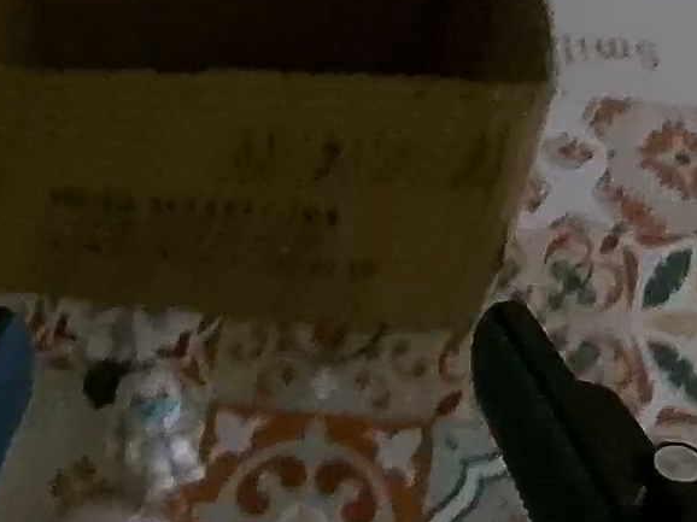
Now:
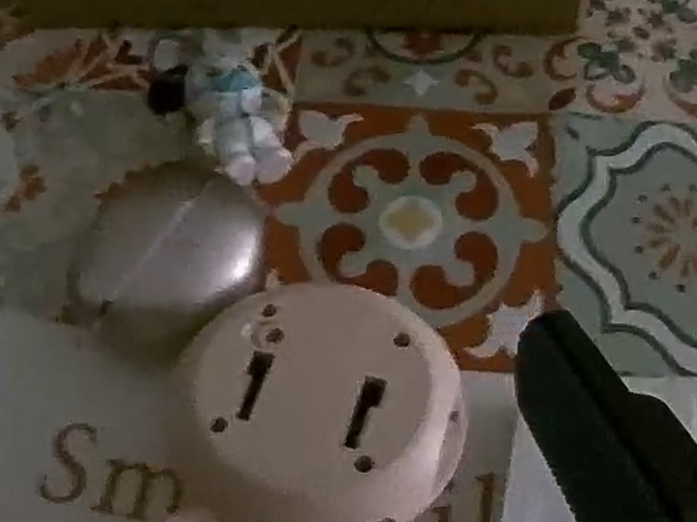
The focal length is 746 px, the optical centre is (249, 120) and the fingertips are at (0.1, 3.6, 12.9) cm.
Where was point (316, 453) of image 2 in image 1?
out of view
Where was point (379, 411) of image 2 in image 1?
out of view
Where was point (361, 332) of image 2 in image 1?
out of view
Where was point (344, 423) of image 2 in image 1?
out of view
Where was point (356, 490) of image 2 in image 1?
out of view
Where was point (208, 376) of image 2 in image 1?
out of view
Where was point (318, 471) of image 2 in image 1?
out of view
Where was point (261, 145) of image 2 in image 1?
[179, 463]
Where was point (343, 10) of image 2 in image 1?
[258, 304]
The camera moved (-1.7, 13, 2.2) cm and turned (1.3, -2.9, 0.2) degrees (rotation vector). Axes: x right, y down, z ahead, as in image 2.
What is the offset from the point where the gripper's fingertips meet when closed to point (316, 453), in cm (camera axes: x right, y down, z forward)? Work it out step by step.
In image 1: out of view, so can't triangulate
Depth ≈ 14.6 cm
Right of the camera ≈ 1.4 cm
Down from the camera ≈ 7.1 cm
Offset = (right, down, depth) − fingertips = (1.4, 7.1, 14.6) − (0.1, 3.6, 12.9) = (1.3, 3.5, 1.7) cm
Would closing now pinch that exact spot? no
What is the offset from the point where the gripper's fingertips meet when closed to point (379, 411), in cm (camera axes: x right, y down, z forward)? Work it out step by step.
In image 1: out of view, so can't triangulate
Depth ≈ 15.2 cm
Right of the camera ≈ 2.8 cm
Down from the camera ≈ 6.4 cm
Offset = (right, down, depth) − fingertips = (2.8, 6.4, 15.2) − (0.1, 3.6, 12.9) = (2.7, 2.8, 2.3) cm
Would closing now pinch that exact spot? no
